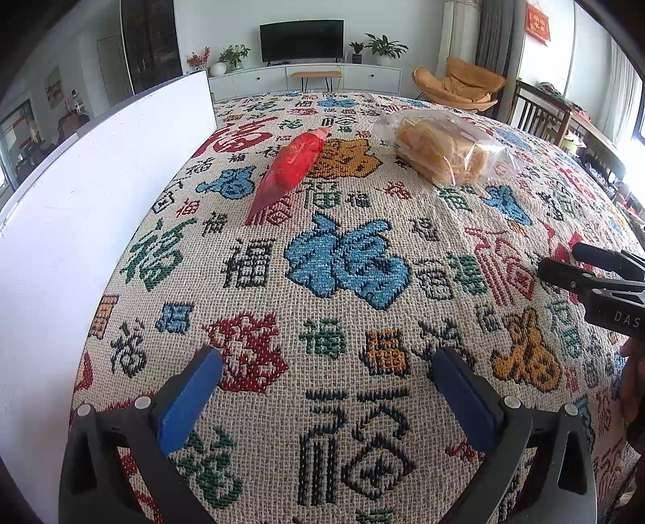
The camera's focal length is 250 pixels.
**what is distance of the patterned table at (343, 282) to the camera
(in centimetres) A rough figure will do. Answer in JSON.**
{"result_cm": 14}

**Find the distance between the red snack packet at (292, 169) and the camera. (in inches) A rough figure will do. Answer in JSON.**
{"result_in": 7}

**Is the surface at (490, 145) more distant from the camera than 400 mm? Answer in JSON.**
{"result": false}

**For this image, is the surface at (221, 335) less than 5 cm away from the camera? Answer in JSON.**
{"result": false}

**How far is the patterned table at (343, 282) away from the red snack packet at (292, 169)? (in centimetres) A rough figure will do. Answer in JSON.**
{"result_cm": 9}

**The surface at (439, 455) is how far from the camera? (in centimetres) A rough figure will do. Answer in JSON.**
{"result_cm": 8}

